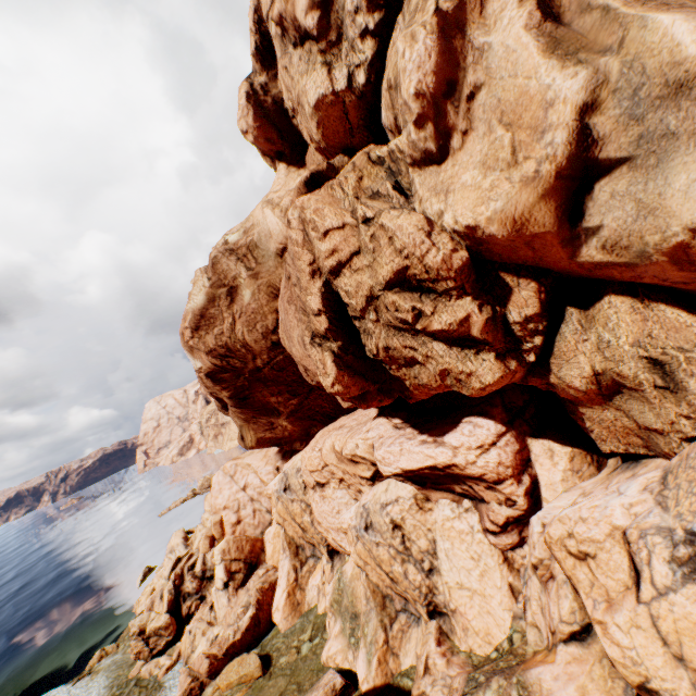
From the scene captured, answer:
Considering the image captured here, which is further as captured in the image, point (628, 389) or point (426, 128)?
point (628, 389)

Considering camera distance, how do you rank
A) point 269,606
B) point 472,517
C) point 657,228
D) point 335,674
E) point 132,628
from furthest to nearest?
point 132,628 → point 269,606 → point 335,674 → point 472,517 → point 657,228

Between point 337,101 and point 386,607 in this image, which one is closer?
point 337,101

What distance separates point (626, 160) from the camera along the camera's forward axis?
594 centimetres

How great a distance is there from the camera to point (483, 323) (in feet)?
29.3

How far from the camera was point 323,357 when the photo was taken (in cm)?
1184

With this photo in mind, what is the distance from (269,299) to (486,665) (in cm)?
1912

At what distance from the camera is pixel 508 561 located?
14.1m

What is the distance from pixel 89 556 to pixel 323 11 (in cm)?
8435

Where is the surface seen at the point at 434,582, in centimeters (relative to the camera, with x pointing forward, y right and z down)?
(1582, 393, 1065)

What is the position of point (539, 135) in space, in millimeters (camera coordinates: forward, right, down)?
(6387, 3523, -3902)

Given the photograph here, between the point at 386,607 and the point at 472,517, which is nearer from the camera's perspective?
the point at 472,517

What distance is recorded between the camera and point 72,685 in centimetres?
2862

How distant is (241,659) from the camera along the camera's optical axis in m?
22.1

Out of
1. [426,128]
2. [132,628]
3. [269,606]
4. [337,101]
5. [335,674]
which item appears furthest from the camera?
[132,628]

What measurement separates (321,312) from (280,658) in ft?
75.2

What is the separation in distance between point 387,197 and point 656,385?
26.4ft

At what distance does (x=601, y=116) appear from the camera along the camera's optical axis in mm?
5828

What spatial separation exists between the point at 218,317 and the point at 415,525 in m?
16.3

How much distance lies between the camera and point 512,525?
13.6 m

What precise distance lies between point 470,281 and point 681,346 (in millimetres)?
4500

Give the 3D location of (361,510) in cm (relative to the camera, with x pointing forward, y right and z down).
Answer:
(1816, 71, 848)

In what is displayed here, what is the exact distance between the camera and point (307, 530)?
85.5ft
